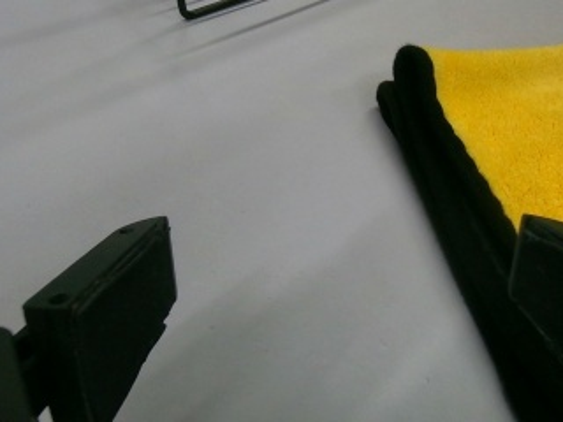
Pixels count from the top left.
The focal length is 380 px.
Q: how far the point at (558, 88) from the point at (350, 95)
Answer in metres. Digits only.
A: 0.108
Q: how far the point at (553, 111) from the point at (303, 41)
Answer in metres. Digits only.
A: 0.136
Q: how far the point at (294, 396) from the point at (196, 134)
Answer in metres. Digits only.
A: 0.115
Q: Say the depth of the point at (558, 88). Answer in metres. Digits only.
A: 0.189
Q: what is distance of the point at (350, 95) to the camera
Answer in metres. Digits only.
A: 0.196
